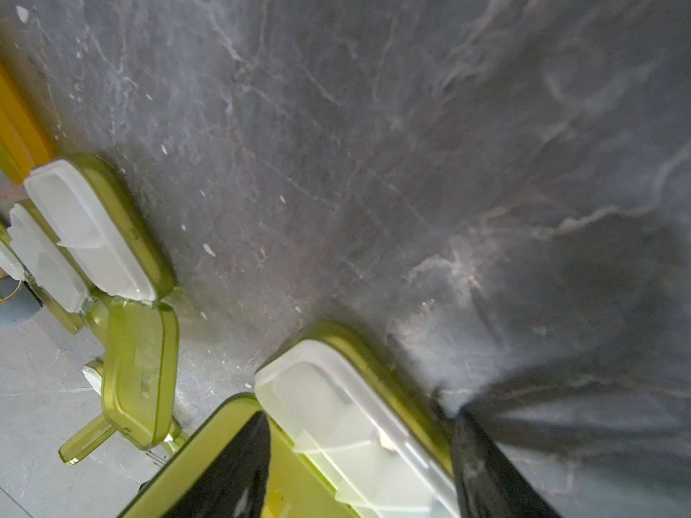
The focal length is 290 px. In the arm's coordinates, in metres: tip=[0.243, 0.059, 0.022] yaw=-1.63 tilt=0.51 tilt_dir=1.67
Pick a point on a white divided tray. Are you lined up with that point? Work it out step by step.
White divided tray: at (340, 423)
Where the gripper would land: (367, 422)
Gap right in the picture ≈ -0.011 m
Gap up in the picture ≈ -0.011 m
Picture right, in the arm's axes = (cos(yaw), sin(yaw)) = (cos(-1.63), sin(-1.63)) = (-0.059, -0.998)
Picture up, in the arm's axes = (-sin(yaw), cos(yaw)) = (0.998, -0.059)
Move = gap right × picture right + gap up × picture up = -0.011 × (-0.059, -0.998) + (-0.011) × (0.998, -0.059) = (-0.010, 0.012) m
Goal = tip + move = (0.243, 0.059) + (-0.010, 0.012) = (0.233, 0.071) m
Distance to move = √((-0.010)² + 0.012²) = 0.016 m
Lined up (within 0.02 m)? 0.016 < 0.02, so yes
